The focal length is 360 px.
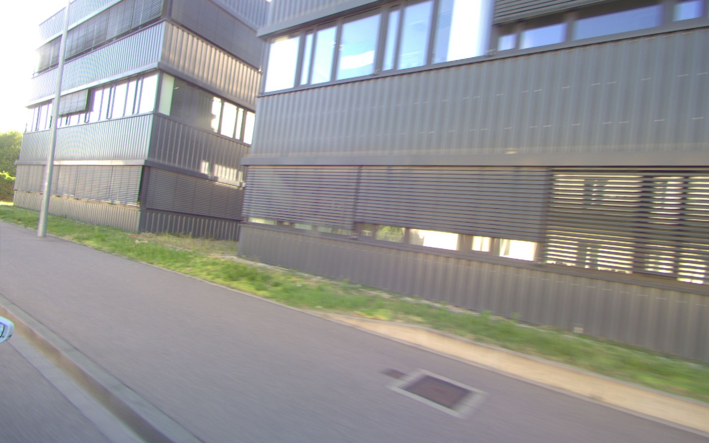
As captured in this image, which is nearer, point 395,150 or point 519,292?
point 519,292

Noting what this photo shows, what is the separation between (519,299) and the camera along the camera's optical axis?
610 cm

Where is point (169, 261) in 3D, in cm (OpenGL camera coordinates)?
(-468, -72, -913)

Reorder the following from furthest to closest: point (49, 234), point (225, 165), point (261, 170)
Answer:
point (225, 165)
point (49, 234)
point (261, 170)

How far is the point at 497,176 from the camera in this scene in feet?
20.8

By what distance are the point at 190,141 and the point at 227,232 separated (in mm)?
4167

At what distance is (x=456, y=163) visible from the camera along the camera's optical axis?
6684 millimetres

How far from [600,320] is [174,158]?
14.8 meters

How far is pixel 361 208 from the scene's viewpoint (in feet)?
26.0

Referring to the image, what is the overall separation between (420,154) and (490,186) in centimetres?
162

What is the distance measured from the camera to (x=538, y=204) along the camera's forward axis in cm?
594

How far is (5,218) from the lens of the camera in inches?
638

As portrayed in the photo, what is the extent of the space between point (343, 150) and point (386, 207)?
182 centimetres

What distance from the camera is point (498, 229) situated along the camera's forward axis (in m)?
6.36

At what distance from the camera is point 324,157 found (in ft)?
28.0

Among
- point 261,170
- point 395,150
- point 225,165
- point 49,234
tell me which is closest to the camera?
point 395,150

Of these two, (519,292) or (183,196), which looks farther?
(183,196)

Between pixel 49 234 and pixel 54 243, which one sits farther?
pixel 49 234

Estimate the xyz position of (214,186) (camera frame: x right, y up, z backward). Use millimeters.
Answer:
(-6225, 1920, -16048)

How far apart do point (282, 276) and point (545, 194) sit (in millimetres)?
5368

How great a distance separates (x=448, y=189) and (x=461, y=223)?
2.21ft

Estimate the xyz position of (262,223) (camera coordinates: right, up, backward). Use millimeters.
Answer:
(-2552, 198, -9921)

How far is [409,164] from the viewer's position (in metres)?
7.26
